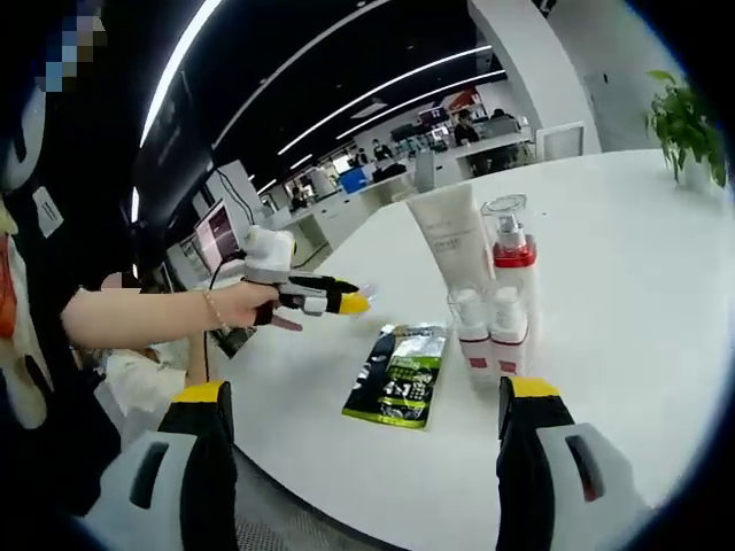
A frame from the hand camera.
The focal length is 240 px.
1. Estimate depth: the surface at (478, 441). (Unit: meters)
0.167 meters
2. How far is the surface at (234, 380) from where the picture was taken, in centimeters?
44.5 centimeters
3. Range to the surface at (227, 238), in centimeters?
69.6 centimeters
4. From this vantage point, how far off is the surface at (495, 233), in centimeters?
17.6 centimeters
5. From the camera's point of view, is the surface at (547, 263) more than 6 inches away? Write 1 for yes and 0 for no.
1
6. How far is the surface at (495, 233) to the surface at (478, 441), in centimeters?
18.7 centimeters
